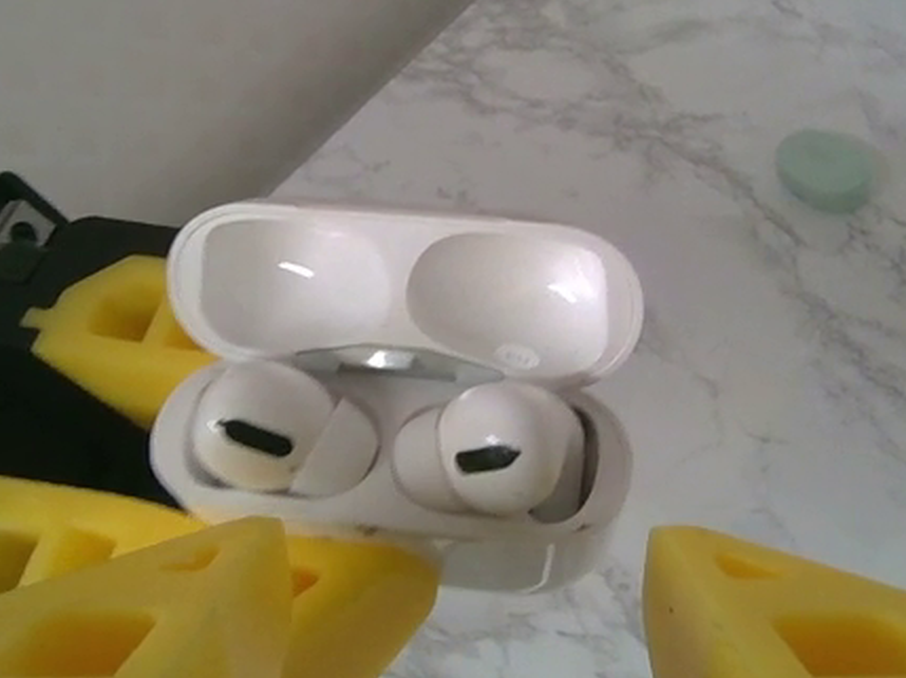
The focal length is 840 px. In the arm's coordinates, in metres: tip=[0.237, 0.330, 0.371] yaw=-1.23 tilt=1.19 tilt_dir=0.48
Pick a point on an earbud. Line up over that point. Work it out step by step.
Earbud: pixel (273, 429)
Going straight down, the gripper lands at: (484, 576)
Error right in the picture ≈ -0.020 m
Error up in the picture ≈ 0.013 m
Picture right, in the arm's axes = (cos(yaw), sin(yaw)) = (cos(-1.23), sin(-1.23)) = (0.334, -0.942)
Picture up, in the arm's axes = (-sin(yaw), cos(yaw)) = (0.942, 0.334)
Move = error right × picture right + error up × picture up = -0.020 × (0.334, -0.942) + 0.013 × (0.942, 0.334) = (0.006, 0.023) m
Target = tip + move = (0.237, 0.330) + (0.006, 0.023) = (0.243, 0.353) m
Distance to move = √(0.006² + 0.023²) = 0.024 m
Lined up before the move (within 0.02 m)? 0.024 ≥ 0.02, so no
